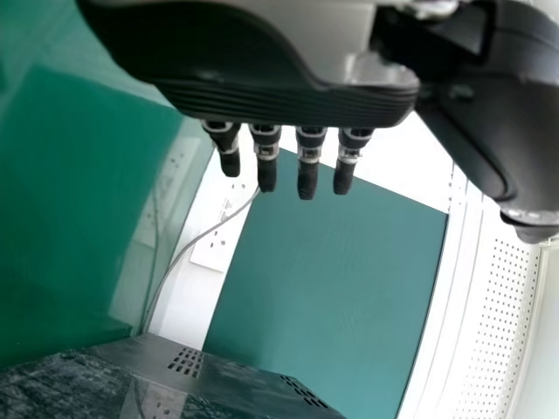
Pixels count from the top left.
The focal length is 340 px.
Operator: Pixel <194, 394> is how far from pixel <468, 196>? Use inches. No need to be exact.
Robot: 29
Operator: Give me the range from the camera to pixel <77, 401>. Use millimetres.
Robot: 133
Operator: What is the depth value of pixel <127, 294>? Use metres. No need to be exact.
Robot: 0.33
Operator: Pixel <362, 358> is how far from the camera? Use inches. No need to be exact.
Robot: 23
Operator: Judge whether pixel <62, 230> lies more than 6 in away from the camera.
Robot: Yes
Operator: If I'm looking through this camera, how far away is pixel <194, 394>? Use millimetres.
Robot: 220
